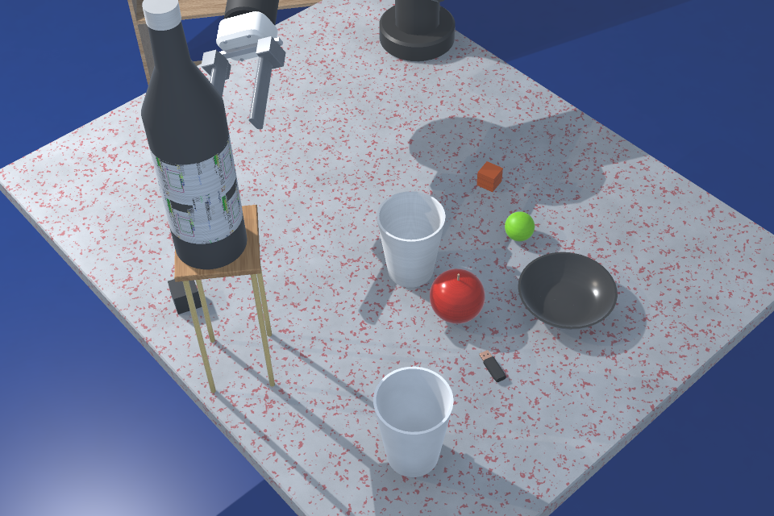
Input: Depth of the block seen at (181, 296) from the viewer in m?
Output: 1.3 meters.
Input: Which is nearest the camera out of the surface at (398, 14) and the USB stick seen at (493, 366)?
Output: The USB stick seen at (493, 366).
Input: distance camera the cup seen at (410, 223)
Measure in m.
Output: 1.3 meters.
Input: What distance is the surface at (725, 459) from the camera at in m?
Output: 1.9 meters.
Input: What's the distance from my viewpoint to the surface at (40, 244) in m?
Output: 2.3 meters.
